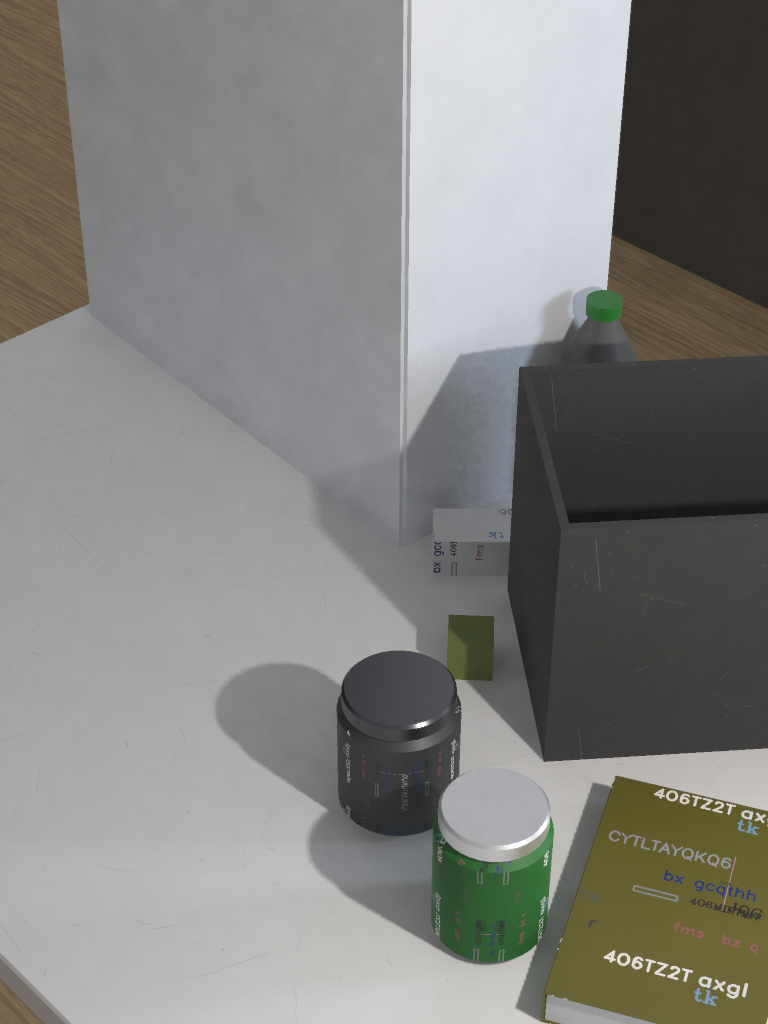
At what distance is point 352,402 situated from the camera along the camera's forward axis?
5.253 ft

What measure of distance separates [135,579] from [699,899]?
559 mm

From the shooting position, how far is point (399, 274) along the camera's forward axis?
4.834ft

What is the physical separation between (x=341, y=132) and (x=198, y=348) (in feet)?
1.22

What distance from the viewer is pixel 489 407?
63.63 inches

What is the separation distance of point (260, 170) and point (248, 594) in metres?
0.35

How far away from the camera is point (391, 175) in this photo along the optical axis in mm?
1430

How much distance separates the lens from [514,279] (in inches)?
61.27

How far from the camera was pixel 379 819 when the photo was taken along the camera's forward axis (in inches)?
53.49

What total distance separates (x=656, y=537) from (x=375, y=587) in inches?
13.58

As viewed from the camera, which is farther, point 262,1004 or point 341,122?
point 341,122

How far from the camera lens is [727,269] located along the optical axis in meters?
3.74

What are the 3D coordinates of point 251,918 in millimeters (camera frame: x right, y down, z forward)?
(-90, 278, 1314)

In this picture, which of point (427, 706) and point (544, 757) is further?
point (544, 757)

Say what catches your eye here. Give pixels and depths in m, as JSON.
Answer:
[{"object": "block", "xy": [470, 647], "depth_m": 1.482}]

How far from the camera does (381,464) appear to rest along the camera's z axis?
1.60 meters

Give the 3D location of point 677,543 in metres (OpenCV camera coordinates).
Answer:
(0.200, 0.022, 1.314)
